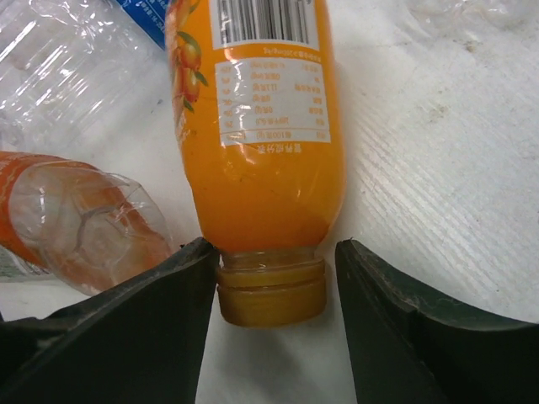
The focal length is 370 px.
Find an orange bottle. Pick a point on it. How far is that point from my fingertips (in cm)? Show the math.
Where the fingertips would meet: at (276, 246), depth ≈ 14.9 cm
Orange bottle: at (255, 100), depth ≈ 10.8 cm
Forward = object depth − fingertip depth = 10.8 − 14.9 = -4.1 cm
Right of the fingertips ≈ -0.5 cm
Down from the fingertips ≈ -4.8 cm
Distance = √(forward² + right² + down²) = √((-4.1)² + (-0.5)² + (-4.8)²) = 6.3 cm
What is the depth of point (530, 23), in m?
0.146
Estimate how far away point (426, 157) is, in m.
0.149
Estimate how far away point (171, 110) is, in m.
0.194
